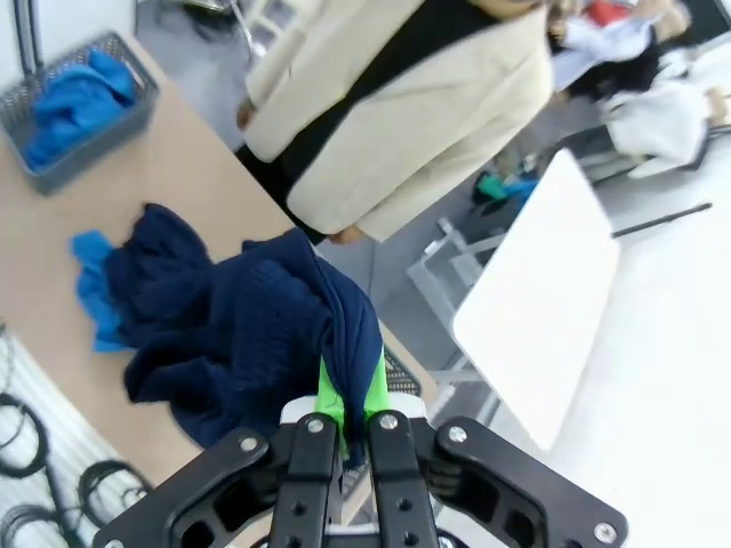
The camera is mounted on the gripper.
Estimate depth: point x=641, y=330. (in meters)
I'd estimate 1.906 meters.
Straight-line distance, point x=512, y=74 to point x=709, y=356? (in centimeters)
Best guess: 166.8 centimeters.
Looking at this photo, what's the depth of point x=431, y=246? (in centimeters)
It's roughly 226.3 centimeters from the lens.
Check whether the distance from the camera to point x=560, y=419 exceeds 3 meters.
No
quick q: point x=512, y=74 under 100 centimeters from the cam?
Yes
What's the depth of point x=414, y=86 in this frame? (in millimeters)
That's 657 millimeters.
